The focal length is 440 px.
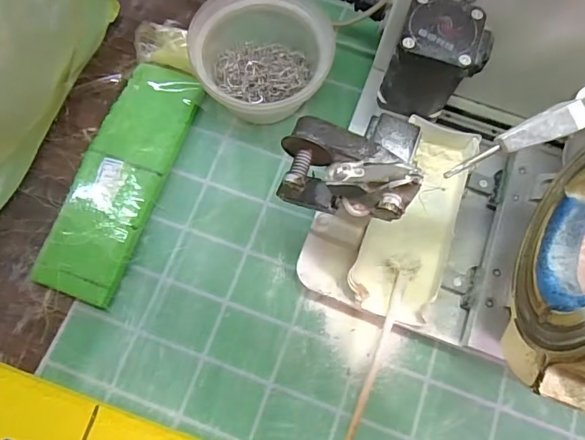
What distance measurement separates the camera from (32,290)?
11.77 inches

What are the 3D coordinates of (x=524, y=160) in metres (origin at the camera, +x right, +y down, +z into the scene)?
(0.151, -0.039, 0.290)

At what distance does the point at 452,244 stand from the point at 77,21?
0.998ft

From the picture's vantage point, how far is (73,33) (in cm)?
30.6

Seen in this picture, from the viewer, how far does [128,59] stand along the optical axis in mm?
359

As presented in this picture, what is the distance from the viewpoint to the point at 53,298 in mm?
296

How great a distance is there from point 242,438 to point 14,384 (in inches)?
5.76

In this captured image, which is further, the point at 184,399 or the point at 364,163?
the point at 184,399

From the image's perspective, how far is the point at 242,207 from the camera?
0.322m

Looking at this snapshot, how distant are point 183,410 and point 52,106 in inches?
9.10

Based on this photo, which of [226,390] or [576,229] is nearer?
[576,229]

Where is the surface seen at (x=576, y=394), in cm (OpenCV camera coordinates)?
(10.3, 6.3, 16.3)

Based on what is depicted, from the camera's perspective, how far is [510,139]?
6.42 inches

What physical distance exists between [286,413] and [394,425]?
70 millimetres

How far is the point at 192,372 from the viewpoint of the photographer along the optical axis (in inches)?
11.39

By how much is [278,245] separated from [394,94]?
127mm

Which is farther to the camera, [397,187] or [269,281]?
[269,281]

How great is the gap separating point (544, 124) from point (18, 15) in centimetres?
29.6

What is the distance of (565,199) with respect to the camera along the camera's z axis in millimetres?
193

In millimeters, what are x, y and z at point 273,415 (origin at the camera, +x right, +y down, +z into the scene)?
(-13, 126, 285)

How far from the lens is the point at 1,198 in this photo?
0.311 meters
